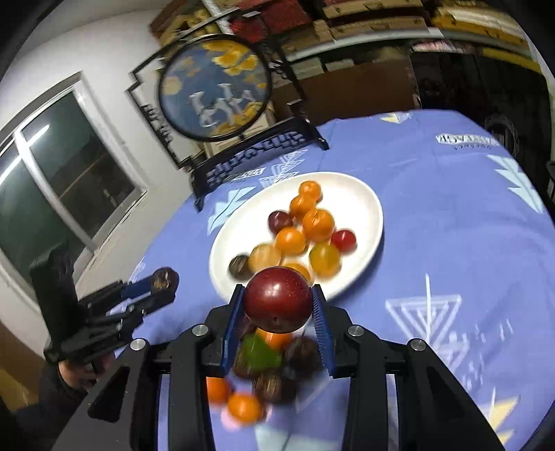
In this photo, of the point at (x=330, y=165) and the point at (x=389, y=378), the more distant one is the point at (x=330, y=165).
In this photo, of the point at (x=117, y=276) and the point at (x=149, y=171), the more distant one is the point at (x=149, y=171).
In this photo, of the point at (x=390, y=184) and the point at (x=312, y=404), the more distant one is the point at (x=390, y=184).
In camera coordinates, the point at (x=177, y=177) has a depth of 1.42 m.
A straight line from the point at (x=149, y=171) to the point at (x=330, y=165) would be 1.33 m long.
